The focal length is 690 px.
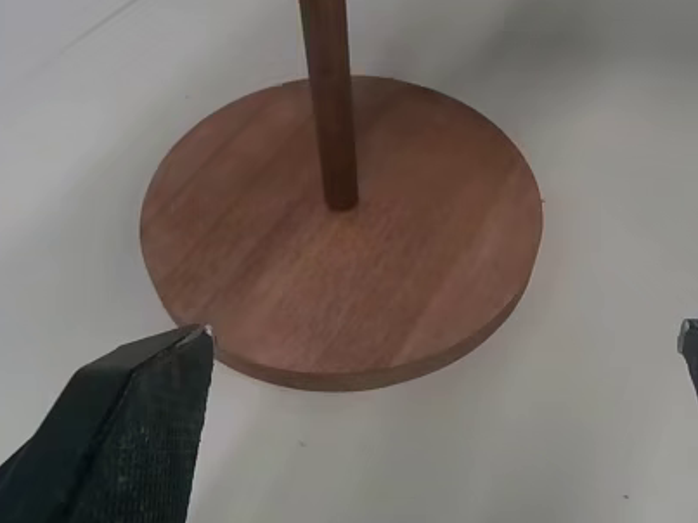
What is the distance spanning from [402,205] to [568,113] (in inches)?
3.72

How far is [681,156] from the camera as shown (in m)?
0.265

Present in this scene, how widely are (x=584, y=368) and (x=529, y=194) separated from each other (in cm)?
6.7

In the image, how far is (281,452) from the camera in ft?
0.642

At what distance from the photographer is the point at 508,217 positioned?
237 millimetres

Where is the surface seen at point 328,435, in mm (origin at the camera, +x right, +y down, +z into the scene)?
(-6, 51, 199)

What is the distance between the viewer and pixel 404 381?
208 millimetres

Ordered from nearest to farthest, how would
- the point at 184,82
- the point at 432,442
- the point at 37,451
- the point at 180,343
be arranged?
the point at 37,451, the point at 180,343, the point at 432,442, the point at 184,82

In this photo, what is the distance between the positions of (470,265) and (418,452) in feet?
0.213

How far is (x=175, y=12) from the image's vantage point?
33.2 centimetres

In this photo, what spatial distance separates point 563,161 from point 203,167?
0.453 ft

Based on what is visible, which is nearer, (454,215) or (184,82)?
(454,215)

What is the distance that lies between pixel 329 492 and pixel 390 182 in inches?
4.42

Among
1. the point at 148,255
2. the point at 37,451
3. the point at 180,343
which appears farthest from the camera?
the point at 148,255

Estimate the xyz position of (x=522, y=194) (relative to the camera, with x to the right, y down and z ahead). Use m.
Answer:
(0.062, -0.024, 0.243)

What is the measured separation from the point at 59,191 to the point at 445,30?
0.183 metres

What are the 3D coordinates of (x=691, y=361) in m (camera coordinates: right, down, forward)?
(0.050, 0.015, 0.097)

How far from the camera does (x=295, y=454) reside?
0.640 ft

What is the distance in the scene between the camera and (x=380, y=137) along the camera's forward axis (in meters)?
0.263

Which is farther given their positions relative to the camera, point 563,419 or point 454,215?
point 454,215

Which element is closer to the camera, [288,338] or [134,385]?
[134,385]

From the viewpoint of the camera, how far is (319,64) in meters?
0.197

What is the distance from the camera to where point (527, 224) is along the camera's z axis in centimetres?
23.4
